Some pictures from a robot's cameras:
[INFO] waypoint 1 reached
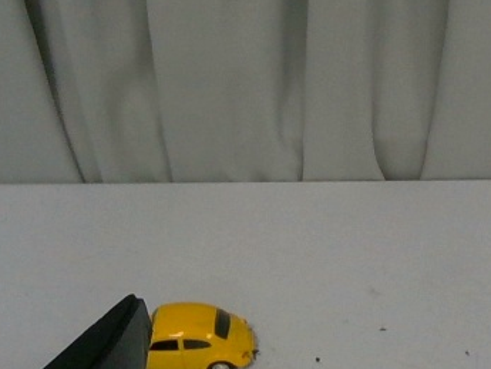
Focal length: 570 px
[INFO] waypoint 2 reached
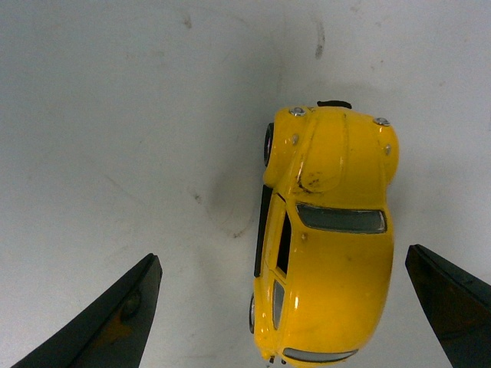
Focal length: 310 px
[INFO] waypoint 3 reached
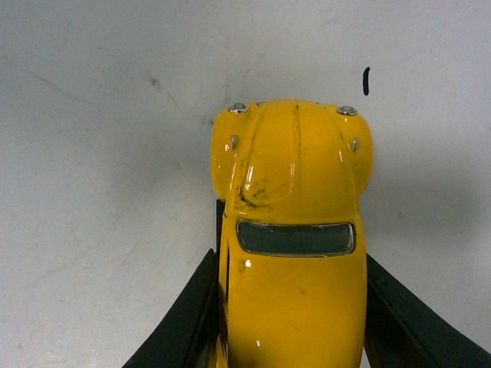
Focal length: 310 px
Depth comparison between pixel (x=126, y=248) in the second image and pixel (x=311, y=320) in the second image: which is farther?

Farther: pixel (x=126, y=248) in the second image

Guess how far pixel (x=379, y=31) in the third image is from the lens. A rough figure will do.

Pixel (x=379, y=31) in the third image sits about 12 centimeters away.

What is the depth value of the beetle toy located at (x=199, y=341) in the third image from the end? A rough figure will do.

I'd estimate 37 centimeters.

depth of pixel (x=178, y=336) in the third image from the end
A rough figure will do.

It's 37 centimeters away.

